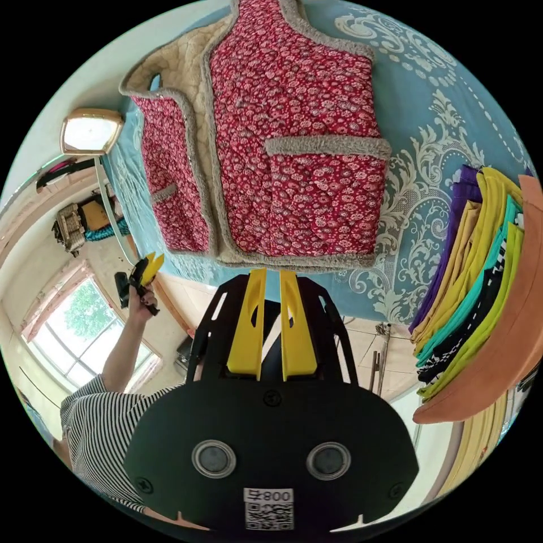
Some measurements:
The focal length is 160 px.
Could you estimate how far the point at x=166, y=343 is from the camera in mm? about 3387 millimeters
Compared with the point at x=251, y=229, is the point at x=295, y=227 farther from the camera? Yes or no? no
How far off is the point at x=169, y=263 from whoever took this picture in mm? about 649 millimeters
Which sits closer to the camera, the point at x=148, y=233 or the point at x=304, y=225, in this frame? the point at x=304, y=225
